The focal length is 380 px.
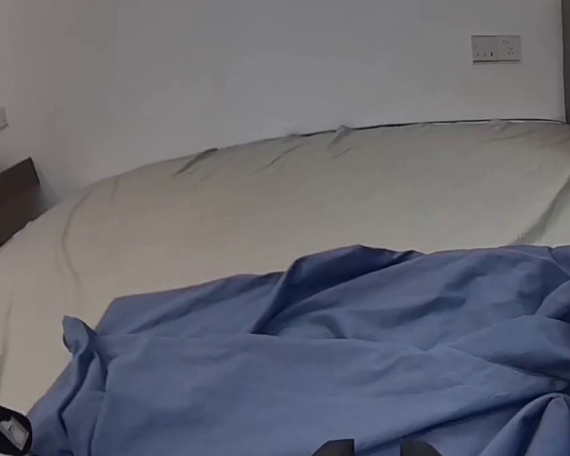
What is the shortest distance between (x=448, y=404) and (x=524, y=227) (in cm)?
33.8

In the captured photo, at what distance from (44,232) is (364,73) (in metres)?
1.165

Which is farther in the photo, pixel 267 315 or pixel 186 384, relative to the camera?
pixel 267 315

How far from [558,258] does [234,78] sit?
124.8 cm

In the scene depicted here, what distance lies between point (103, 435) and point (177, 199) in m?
0.730

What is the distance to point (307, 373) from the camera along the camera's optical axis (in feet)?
0.940

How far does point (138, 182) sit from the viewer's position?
1284mm

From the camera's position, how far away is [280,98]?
1334 millimetres

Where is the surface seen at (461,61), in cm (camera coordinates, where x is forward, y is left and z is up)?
(114.3, -56.5, 59.6)

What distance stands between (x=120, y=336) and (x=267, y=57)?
3.711 feet

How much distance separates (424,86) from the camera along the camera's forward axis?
1209 mm

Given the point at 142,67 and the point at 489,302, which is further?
the point at 142,67

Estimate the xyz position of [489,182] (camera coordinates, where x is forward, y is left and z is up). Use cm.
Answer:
(61.9, -36.1, 9.3)

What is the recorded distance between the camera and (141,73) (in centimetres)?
138.4

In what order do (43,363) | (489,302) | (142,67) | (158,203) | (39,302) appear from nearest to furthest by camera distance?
1. (489,302)
2. (43,363)
3. (39,302)
4. (158,203)
5. (142,67)

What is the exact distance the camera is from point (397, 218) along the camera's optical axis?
21.77 inches

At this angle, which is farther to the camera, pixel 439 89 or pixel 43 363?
pixel 439 89

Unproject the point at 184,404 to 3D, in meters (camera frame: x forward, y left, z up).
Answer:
(0.289, 0.089, -0.140)

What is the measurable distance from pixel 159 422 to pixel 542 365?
0.969 ft

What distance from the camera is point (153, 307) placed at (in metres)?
0.481

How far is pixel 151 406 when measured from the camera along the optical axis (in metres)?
0.292

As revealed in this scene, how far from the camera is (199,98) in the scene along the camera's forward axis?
1.387 metres

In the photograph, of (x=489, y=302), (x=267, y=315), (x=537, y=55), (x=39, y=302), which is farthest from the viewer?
(x=537, y=55)
